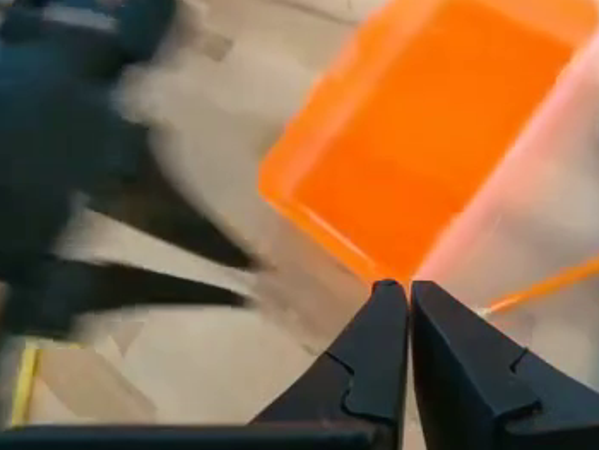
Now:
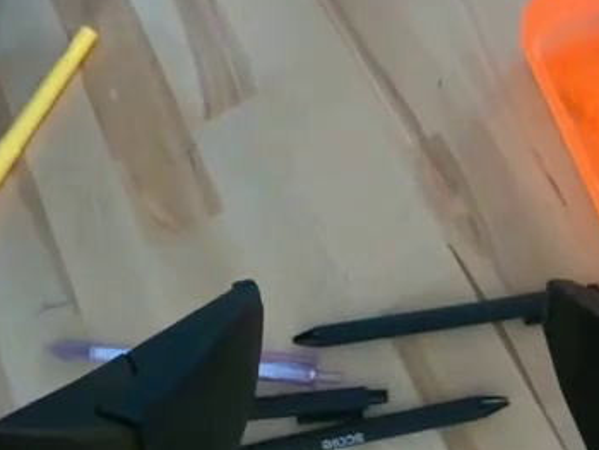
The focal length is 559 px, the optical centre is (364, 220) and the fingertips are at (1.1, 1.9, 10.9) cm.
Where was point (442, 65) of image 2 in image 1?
[247, 235]
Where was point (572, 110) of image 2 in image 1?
[324, 216]
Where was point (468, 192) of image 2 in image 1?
[295, 305]
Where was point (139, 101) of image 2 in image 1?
[79, 371]
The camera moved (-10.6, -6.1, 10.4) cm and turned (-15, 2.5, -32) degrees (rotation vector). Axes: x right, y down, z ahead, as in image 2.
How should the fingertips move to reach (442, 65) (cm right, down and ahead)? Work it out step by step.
Match in image 1: (247, 235)
Lens distortion: small
Corrected for the turn = (247, 235) rotated by (15, -2.5, 32) degrees = (269, 17)
Disparity in x = 269 - 442 = -173 px
Pixels from centre = 269 - 364 = -95 px
Depth = (focal length × move right - pixels from centre × move ahead) / disparity = (559 × (-10.6) - (-95) × 10.4) / (-173) = (-5925.4 - (-988)) / (-173) = -4937.4 / (-173) = 28.5 cm
Right of the camera = (x - centre x) × depth / focal length = (442 - 364) × 28.5 / 559 = 4.0 cm
Down from the camera = (y - centre y) × depth / focal length = (65 - 220) × 28.5 / 559 = -7.9 cm
Offset = (right, down, depth) - fingertips = (4.0, -7.9, 28.5) - (1.1, 1.9, 10.9) = (2.9, -9.8, 17.6) cm
Is that point where the fingertips would close? no
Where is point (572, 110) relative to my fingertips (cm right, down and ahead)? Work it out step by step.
Match in image 1: (324, 216)
Lens distortion: small
Corrected for the turn = (324, 216) rotated by (15, -2.5, 32) degrees = (348, 45)
Disparity in x = 348 - 572 = -224 px
Pixels from centre = 348 - 364 = -16 px
Depth = (focal length × move right - pixels from centre × move ahead) / disparity = (559 × (-10.6) - (-16) × 10.4) / (-224) = (-5925.4 - (-166.4)) / (-224) = -5759 / (-224) = 25.7 cm
Right of the camera = (x - centre x) × depth / focal length = (572 - 364) × 25.7 / 559 = 9.6 cm
Down from the camera = (y - centre y) × depth / focal length = (110 - 220) × 25.7 / 559 = -5.1 cm
Offset = (right, down, depth) - fingertips = (9.6, -5.1, 25.7) - (1.1, 1.9, 10.9) = (8.5, -7.0, 14.8) cm
Is that point where the fingertips would close? no
